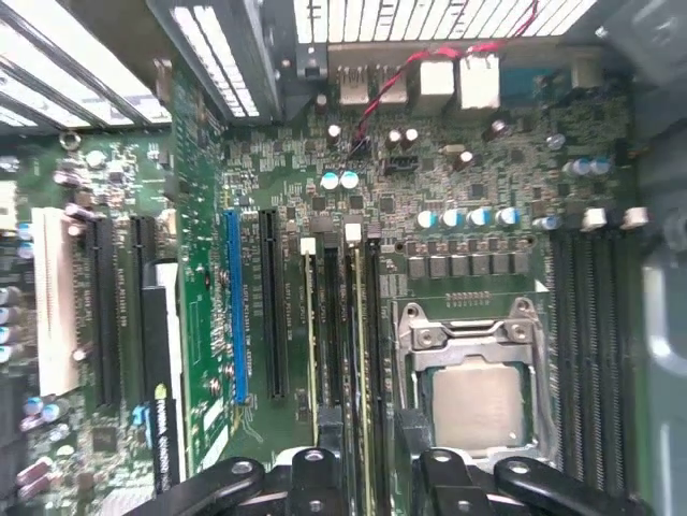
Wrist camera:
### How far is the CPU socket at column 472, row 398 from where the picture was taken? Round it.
approximately 8 in

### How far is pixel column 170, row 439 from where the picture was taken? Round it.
approximately 5 in

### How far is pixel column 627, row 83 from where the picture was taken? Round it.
approximately 8 in

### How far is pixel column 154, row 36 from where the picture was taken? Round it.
approximately 5 in

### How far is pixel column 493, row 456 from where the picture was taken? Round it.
approximately 8 in

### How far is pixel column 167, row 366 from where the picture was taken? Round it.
approximately 5 in

